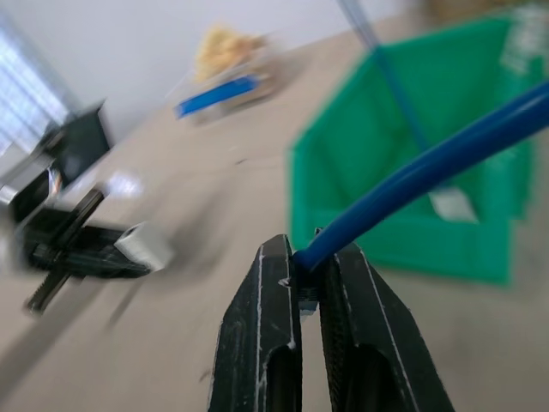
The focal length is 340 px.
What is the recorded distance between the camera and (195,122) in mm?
587

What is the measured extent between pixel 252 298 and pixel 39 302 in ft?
0.919

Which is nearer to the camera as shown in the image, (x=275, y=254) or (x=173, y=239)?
(x=275, y=254)

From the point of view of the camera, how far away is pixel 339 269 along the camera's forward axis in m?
0.074

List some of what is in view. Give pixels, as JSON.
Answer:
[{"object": "thin bright-blue cable", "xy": [429, 167]}]

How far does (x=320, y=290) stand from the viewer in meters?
0.080

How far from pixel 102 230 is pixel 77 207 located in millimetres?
29

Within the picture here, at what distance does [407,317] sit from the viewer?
6.3 cm

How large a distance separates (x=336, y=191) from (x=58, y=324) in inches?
10.89

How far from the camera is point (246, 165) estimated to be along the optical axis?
0.383 meters

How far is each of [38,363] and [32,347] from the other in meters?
0.028

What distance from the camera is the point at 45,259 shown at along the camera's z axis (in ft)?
0.849

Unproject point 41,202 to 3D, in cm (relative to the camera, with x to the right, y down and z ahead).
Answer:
(-18.0, -0.2, 26.4)

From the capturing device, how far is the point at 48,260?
0.850 ft

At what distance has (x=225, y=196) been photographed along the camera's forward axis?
350 millimetres

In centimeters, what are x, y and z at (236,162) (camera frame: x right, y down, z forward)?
(-4.0, -5.1, 39.9)

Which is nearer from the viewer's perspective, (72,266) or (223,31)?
(72,266)

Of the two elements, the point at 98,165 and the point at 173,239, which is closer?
the point at 173,239
